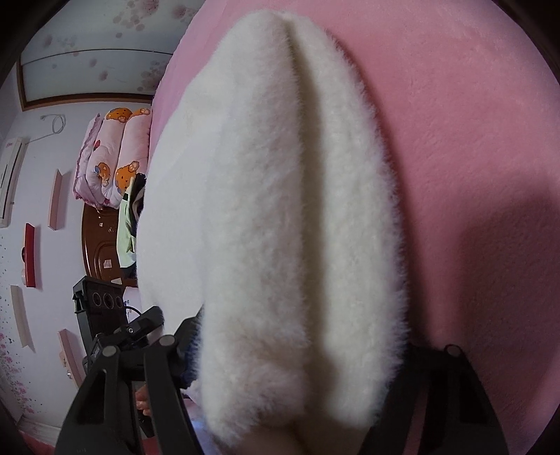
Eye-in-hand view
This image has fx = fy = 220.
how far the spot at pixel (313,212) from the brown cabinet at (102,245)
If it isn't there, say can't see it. ~178.6 cm
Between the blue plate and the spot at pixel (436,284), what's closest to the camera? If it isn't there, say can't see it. can't see it
